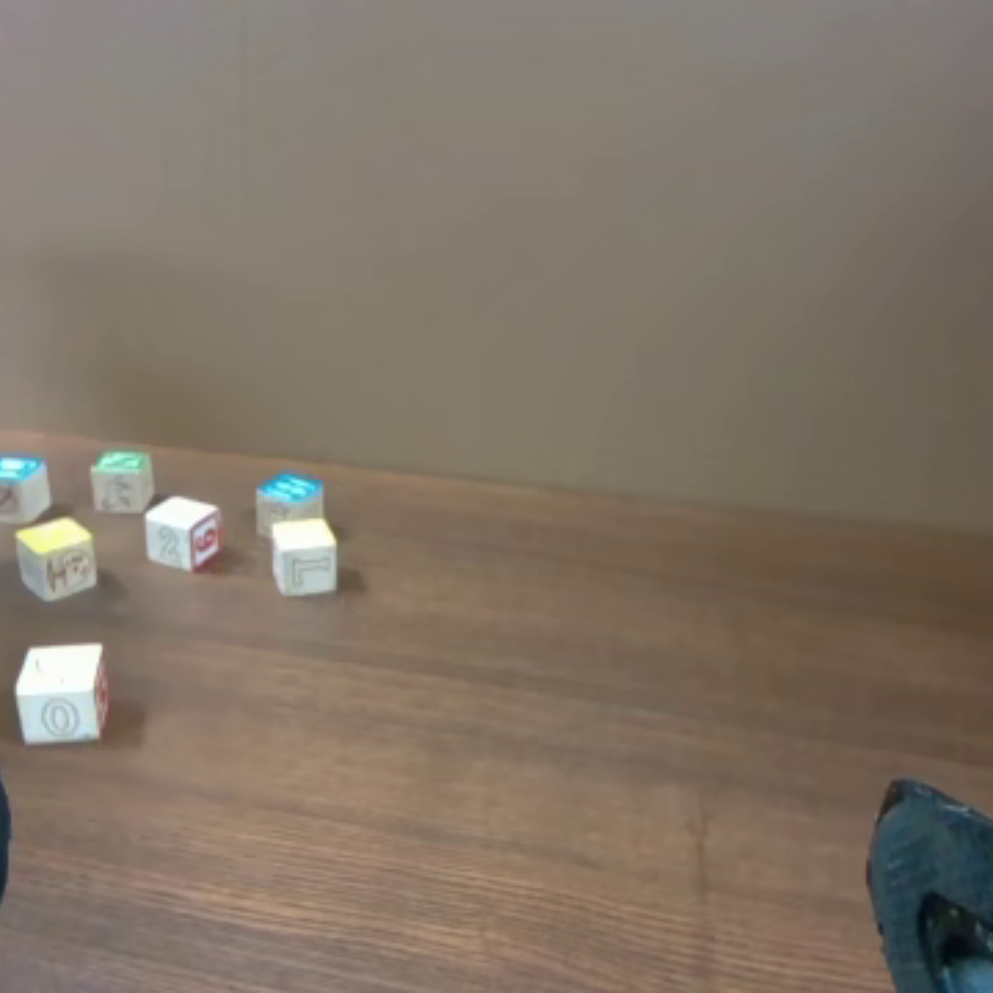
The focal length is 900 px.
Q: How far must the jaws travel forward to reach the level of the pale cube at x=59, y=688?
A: ~8.7 in
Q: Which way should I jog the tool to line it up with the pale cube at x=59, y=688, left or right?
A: Left
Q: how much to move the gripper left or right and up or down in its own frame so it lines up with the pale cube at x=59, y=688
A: 6.1 in left, 5.9 in down
